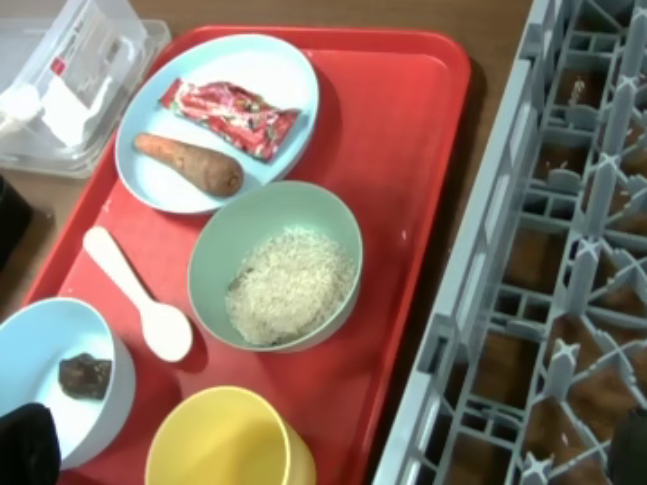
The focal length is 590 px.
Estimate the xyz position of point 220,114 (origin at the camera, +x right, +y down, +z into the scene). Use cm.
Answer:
(-8.7, -10.9, 49.3)

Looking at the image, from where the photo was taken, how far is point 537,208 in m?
0.384

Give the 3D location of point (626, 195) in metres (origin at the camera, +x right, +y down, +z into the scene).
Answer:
(0.193, -0.030, 0.366)

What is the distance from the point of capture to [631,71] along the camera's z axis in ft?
1.187

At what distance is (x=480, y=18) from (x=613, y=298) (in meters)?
0.262

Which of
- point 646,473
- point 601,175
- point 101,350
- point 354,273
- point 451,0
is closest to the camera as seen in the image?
point 646,473

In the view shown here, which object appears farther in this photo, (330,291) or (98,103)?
(98,103)

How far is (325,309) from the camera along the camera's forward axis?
385 millimetres

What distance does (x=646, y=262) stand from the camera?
13.28 inches

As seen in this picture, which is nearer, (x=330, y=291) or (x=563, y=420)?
(x=563, y=420)

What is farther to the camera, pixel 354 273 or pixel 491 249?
pixel 354 273

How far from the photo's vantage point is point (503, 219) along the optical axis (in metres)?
0.337

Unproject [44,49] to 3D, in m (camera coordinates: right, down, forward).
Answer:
(-0.226, -0.157, 0.469)

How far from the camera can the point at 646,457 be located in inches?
3.35

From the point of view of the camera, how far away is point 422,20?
49.6 centimetres

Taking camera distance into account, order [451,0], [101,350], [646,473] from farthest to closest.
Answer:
[451,0]
[101,350]
[646,473]

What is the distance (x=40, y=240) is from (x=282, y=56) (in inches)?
10.41

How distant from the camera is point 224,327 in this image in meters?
0.395

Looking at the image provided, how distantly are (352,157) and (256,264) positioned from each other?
112 millimetres

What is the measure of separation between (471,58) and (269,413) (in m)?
0.316

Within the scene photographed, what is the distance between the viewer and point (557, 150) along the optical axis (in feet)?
1.305

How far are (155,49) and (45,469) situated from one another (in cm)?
54.1

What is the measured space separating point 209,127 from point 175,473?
0.927 feet
